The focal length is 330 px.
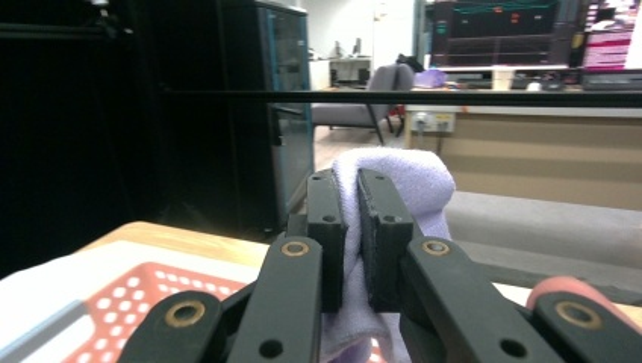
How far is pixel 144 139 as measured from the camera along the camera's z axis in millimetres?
1352

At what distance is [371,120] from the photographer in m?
3.096

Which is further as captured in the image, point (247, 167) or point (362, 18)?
point (362, 18)

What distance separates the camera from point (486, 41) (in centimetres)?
164.0

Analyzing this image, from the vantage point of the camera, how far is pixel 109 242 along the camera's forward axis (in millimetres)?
530

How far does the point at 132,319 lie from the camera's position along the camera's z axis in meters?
0.305

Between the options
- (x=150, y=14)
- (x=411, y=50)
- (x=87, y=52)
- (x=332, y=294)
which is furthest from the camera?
(x=411, y=50)

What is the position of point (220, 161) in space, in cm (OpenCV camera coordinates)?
(-41.7, -8.9, 138.0)

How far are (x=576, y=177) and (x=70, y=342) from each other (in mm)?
1502

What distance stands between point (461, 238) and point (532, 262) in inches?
12.45

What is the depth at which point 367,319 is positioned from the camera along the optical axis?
8.6 centimetres

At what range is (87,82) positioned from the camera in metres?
1.110

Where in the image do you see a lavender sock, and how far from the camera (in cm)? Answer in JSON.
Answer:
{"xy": [426, 186], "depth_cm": 11.9}

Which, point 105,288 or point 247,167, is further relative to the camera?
point 247,167

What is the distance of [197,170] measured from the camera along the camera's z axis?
4.685 feet

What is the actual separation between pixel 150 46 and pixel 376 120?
2.235 m

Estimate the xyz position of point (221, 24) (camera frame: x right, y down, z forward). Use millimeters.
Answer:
(-366, -590, 1224)

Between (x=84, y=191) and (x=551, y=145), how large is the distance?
168.3cm
